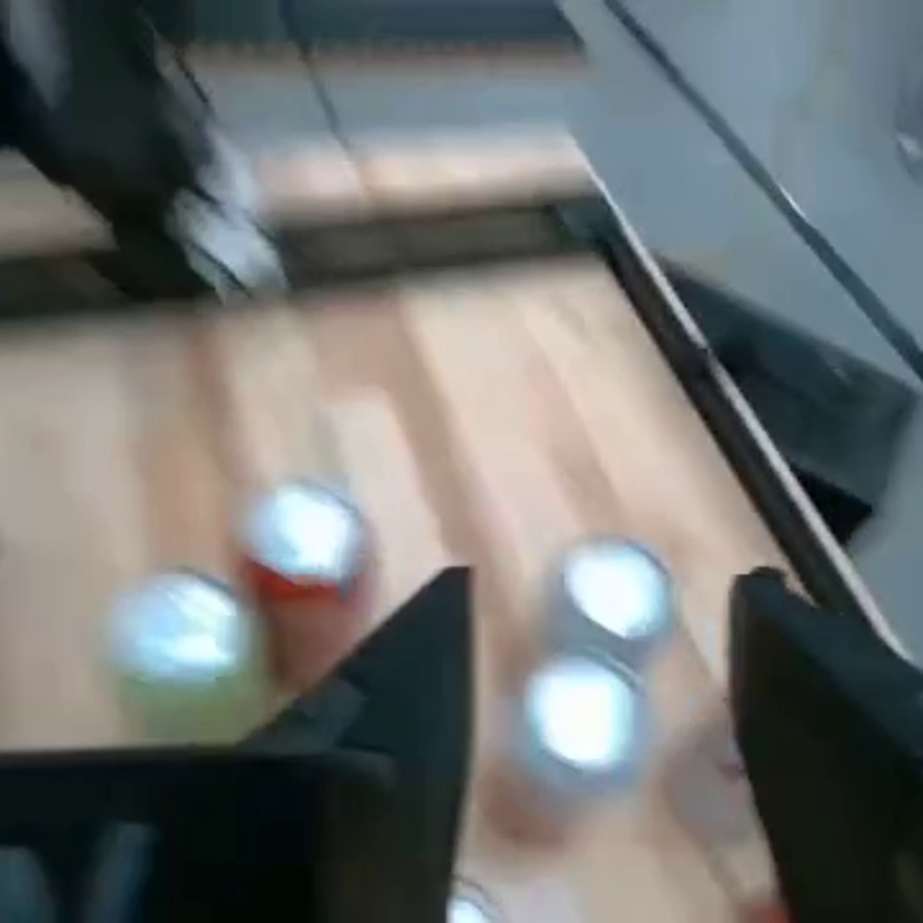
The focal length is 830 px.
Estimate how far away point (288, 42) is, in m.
2.31
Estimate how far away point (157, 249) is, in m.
0.59
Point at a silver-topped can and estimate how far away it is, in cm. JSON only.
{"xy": [580, 714], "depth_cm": 35.4}
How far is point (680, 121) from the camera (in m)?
2.54
